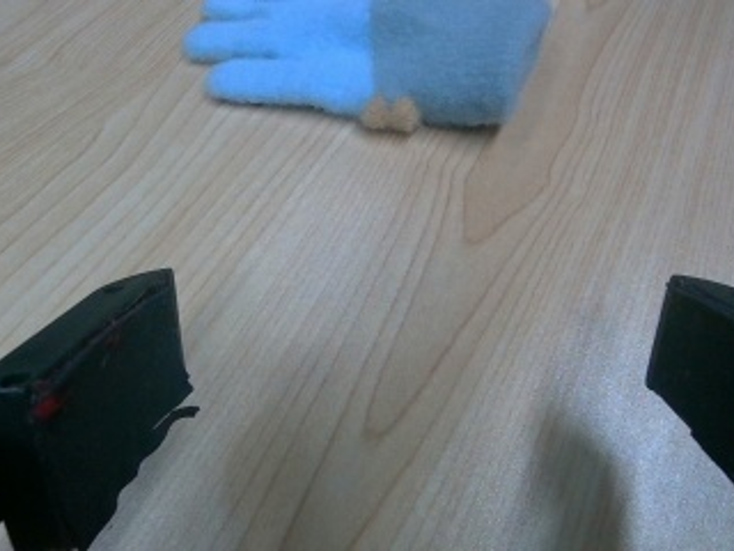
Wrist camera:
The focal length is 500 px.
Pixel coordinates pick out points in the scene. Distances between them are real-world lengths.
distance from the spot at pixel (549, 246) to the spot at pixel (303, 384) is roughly 75 millimetres
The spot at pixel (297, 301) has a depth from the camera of 130 millimetres.
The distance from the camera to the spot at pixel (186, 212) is 148 millimetres.
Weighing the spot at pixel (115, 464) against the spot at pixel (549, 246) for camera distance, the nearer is the spot at pixel (115, 464).
